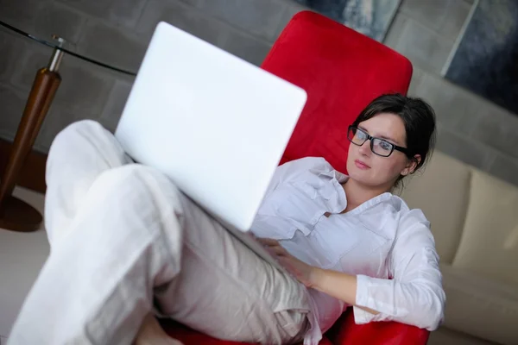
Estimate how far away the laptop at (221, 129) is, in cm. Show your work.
Edge pixels: (161, 22), (278, 266)
Physical span ≈ 40.2 cm
Span in the image = √((278 − 161)² + (266 − 22)²) = 271 px
Focal length ≈ 590 px
Depth = focal length × physical span / span in the image = 590 × 40.2 / 271 = 87.5 cm
